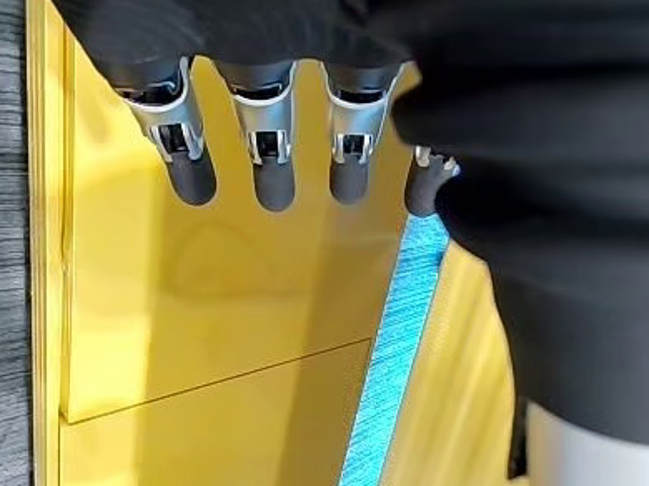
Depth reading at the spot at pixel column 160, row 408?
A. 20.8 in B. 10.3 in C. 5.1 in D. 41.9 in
A

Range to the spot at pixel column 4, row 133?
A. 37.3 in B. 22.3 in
B

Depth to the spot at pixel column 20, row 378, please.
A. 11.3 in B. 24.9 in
B

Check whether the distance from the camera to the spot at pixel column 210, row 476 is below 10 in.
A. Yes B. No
B

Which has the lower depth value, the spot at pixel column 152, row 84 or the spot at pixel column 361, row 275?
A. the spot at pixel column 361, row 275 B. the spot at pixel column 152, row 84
B

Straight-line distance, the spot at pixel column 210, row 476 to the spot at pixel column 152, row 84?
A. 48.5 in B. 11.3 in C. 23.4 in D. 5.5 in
C

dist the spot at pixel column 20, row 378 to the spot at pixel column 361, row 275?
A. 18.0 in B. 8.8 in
A

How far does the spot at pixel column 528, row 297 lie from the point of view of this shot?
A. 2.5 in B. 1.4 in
A

